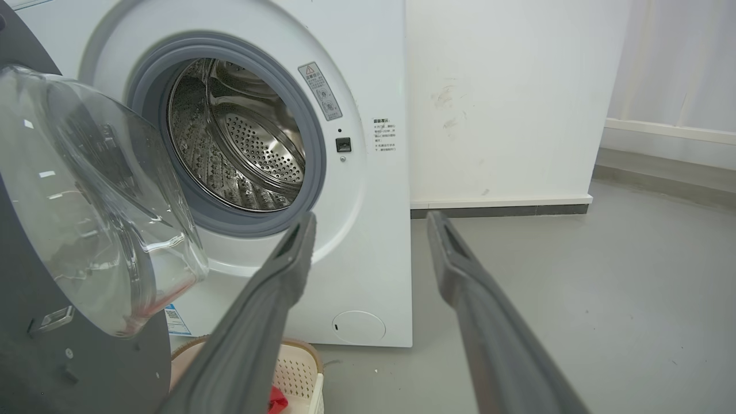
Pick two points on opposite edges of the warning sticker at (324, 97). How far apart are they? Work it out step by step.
Real size ≈ 8.3 cm
Edge pixels: (306, 64), (336, 118)
Size in pixels = √((336 - 306)² + (118 - 64)²) = 62 px
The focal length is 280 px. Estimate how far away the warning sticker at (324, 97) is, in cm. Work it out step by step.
Depth = focal length · real size / size in pixels = 280 · 8.3 / 62 = 37.5 cm
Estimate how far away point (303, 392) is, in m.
0.548
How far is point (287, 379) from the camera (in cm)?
55.1
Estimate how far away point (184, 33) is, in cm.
38.7
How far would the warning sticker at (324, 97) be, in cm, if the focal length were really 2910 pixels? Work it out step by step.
Depth = focal length · real size / size in pixels = 2910 · 8.3 / 62 = 389.6 cm
